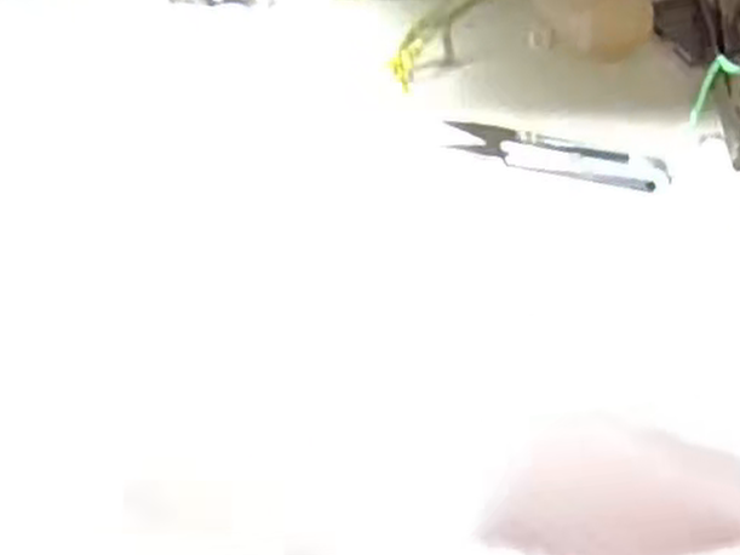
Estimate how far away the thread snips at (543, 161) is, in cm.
41.2
